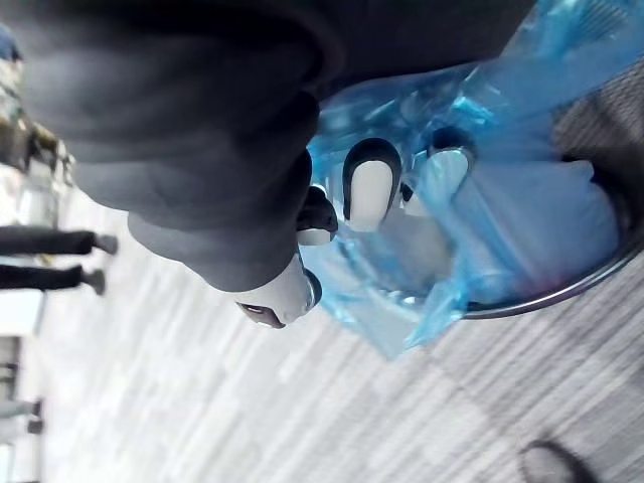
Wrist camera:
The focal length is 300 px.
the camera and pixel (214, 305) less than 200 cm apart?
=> yes
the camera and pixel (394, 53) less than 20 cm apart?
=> yes
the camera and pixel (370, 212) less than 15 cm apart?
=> yes
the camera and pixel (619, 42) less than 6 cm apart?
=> no
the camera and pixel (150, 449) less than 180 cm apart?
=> yes
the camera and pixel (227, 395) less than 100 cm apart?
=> yes
